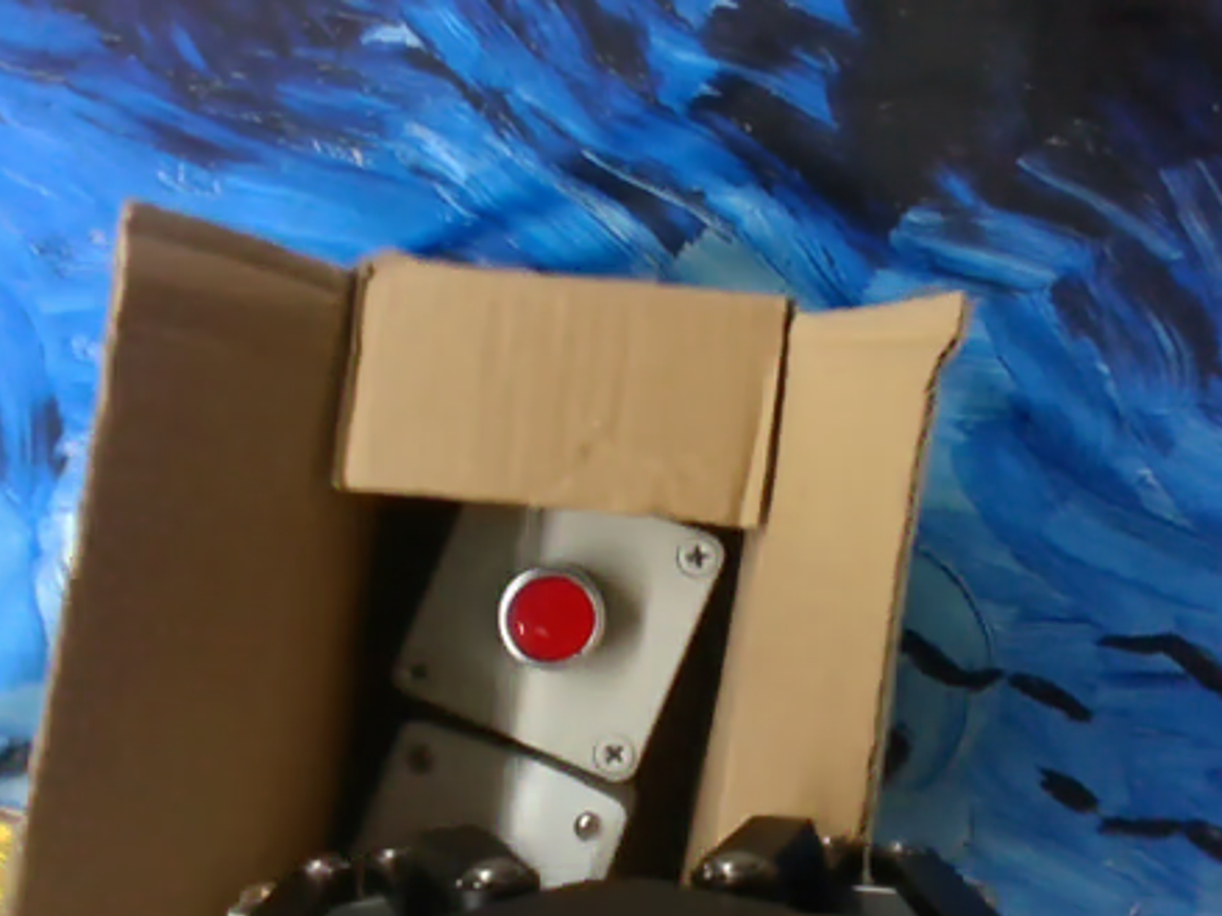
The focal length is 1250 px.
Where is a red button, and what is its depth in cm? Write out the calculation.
Position in the image: (549, 619)
Edges: (499, 618), (602, 618)
Size in pixels = 602 - 499 = 103 px
Physical size ≈ 2.8 cm
Distance = focal length · physical size / size in pixels = 1250 · 2.8 / 103 = 34.0 cm
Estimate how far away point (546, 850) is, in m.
0.35
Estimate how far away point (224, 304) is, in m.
0.28
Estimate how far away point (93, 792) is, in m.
0.26
